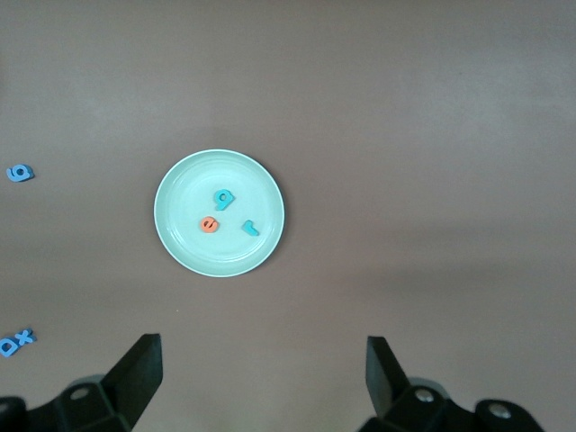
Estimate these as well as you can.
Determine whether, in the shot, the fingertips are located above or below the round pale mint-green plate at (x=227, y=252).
In the shot, the fingertips are below the round pale mint-green plate at (x=227, y=252).
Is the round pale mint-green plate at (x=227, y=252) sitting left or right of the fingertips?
Hmm, left.
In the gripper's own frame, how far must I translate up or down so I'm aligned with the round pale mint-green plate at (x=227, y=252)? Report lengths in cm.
Move the gripper 4.3 centimeters down.
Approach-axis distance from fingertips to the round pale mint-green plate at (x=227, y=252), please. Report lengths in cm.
Roughly 39.7 centimeters ahead of the tips.
